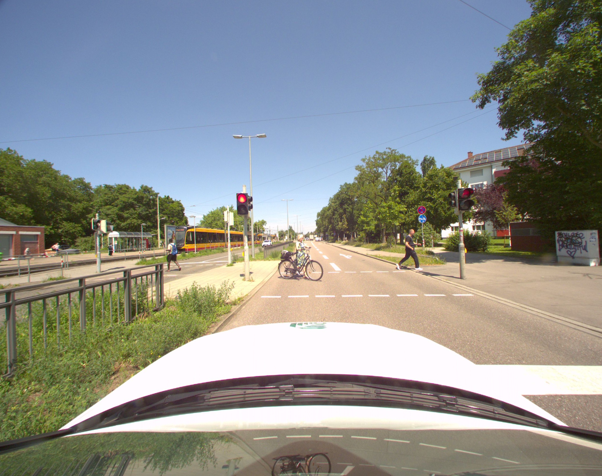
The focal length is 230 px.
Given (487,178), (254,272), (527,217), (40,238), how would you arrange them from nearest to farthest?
(254,272) < (527,217) < (40,238) < (487,178)

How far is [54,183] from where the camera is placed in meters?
57.4

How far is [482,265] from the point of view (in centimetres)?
982

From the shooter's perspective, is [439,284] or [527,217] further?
[527,217]

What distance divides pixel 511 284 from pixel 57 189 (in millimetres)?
87257

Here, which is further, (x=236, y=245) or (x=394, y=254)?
(x=236, y=245)

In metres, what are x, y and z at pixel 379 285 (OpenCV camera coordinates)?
(2.27, 1.49, 6.93)

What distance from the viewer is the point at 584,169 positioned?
36.0 ft

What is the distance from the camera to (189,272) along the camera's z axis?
11.5m

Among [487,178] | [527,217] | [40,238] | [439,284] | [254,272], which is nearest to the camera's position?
[439,284]

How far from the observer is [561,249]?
9692mm

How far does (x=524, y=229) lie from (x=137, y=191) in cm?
6642

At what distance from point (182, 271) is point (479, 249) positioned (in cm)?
2064

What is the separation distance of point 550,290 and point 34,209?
266ft

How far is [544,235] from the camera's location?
1179 centimetres

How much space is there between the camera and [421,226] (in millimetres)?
28393

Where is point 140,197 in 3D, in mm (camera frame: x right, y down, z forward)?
(-39008, -9179, 53216)

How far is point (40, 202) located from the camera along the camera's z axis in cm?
4860

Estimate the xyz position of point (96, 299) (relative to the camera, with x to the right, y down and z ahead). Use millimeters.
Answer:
(-3522, 1055, 3805)

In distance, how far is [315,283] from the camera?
24.3 feet

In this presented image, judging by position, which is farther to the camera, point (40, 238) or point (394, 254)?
point (40, 238)

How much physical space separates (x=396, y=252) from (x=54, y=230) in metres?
84.7

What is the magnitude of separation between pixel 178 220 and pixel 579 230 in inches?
3071
